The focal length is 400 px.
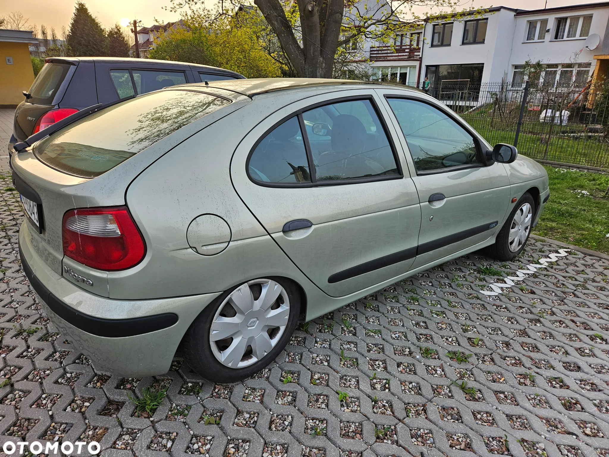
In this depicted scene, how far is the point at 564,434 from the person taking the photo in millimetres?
2109

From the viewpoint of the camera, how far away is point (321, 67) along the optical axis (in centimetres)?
757

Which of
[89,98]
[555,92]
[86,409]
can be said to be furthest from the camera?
[555,92]

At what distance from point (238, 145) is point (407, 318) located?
192 centimetres

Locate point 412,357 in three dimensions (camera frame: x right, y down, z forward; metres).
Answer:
(0.72, 0.86, 2.66)

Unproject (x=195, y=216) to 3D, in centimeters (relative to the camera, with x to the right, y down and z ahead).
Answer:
(-52, -6, 188)

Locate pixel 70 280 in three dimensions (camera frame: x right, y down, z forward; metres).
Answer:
(-1.13, 0.25, 1.93)

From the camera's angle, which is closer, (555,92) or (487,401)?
(487,401)

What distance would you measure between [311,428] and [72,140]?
7.06 feet

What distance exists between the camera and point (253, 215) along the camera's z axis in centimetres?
206

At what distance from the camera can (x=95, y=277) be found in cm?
180

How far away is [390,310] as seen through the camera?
322 centimetres

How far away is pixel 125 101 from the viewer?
2902mm

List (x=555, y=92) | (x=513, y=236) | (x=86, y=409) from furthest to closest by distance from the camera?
(x=555, y=92) → (x=513, y=236) → (x=86, y=409)

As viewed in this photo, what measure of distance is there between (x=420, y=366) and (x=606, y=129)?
11010 millimetres

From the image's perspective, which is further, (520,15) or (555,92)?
(520,15)

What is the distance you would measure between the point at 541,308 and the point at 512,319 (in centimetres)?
40

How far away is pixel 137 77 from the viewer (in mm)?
5770

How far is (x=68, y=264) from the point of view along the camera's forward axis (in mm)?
1912

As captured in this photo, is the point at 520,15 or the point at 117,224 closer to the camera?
the point at 117,224

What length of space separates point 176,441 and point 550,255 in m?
4.32

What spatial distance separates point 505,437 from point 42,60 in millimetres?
34433

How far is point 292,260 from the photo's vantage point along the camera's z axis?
2.26 metres
